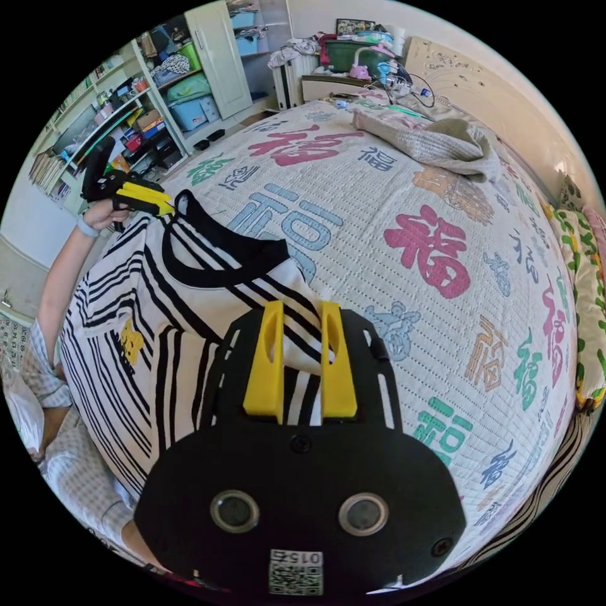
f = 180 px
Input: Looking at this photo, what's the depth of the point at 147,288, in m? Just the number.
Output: 0.175
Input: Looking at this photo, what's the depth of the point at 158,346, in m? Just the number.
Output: 0.153
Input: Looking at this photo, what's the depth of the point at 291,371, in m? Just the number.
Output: 0.129
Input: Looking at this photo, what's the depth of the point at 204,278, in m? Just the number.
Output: 0.168
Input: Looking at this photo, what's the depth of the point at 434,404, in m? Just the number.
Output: 0.119
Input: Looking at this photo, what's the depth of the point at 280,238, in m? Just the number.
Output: 0.182
